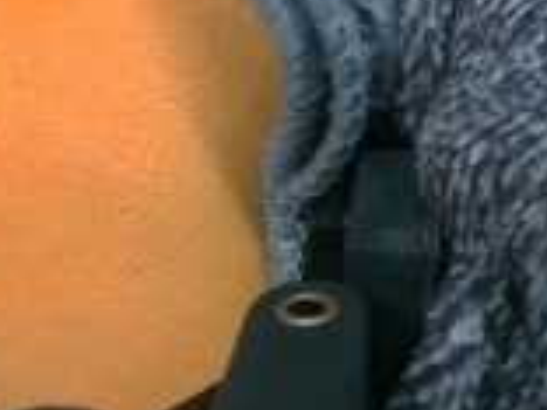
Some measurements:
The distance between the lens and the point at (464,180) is 74 millimetres.
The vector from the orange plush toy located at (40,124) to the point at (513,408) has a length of 68 millimetres.
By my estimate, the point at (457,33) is 83 millimetres from the camera.
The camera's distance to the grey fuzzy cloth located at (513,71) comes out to 77 millimetres.
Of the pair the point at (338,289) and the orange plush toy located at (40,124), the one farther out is the orange plush toy located at (40,124).
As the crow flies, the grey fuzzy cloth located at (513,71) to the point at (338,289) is 29 millimetres.
